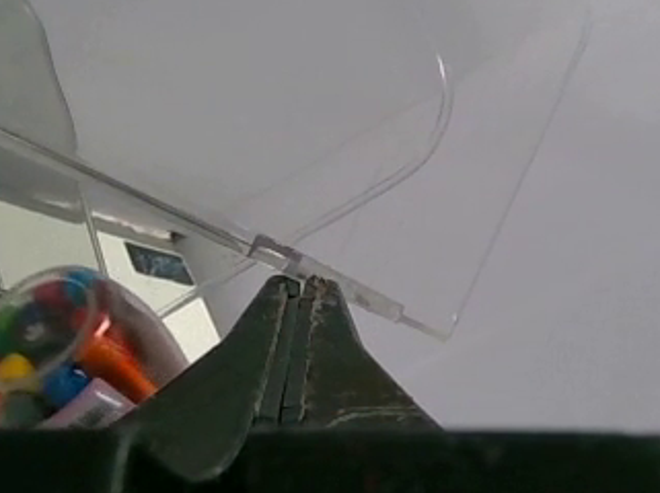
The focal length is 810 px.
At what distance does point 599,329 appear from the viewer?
29.57 inches

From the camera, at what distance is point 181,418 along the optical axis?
0.08 metres

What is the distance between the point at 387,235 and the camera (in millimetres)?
836

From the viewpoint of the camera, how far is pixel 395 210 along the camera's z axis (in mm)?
838

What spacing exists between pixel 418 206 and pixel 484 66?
0.16m

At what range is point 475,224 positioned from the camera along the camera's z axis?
0.81m

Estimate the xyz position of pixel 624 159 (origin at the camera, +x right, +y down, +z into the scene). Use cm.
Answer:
(28.3, -8.5, 77.2)

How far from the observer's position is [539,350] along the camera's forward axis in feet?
2.51

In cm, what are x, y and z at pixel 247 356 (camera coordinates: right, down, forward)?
(-1.0, 1.4, 10.2)

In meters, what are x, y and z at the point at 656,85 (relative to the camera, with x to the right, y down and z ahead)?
(0.318, -0.157, 0.775)

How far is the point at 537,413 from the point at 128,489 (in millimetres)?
755

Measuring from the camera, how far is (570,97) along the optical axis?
800mm

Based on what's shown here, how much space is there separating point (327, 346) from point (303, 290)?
1.06 inches

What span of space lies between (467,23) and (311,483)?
734 millimetres

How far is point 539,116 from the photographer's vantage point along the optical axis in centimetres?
81.0

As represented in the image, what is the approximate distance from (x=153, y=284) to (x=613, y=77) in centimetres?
49.1

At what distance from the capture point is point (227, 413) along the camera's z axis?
0.276 feet
